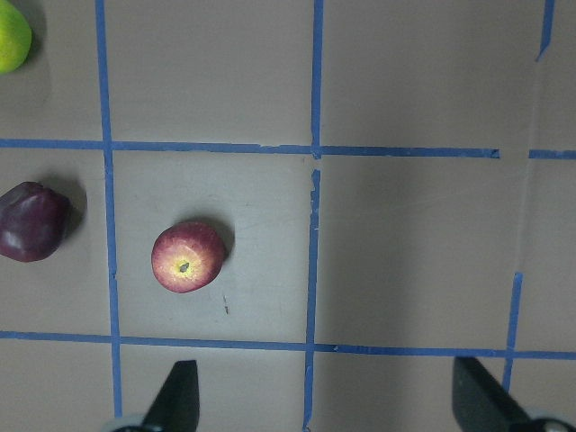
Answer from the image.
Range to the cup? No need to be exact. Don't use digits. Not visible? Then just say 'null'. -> null
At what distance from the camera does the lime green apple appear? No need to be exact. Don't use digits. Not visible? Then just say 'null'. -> forty-one centimetres
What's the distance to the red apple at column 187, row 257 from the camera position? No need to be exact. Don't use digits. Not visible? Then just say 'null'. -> forty-four centimetres
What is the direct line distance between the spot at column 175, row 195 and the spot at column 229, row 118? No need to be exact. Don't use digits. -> eleven centimetres
